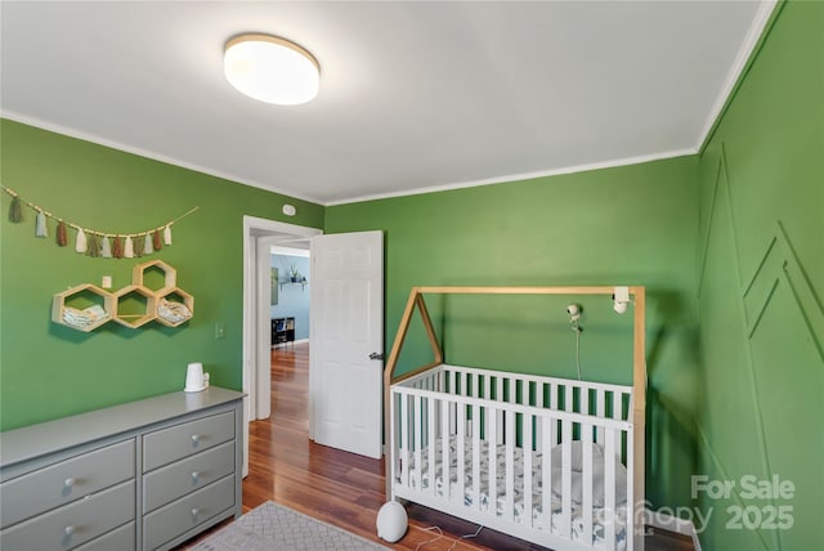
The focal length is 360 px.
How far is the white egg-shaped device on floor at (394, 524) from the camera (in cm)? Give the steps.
Endpoints: (392, 499), (392, 543)
True size ≈ 25.5 cm
Size in pixels = 543 - 499 = 44 px
Depth = focal length * true size / size in pixels = 360 * 25.5 / 44 = 208.6 cm
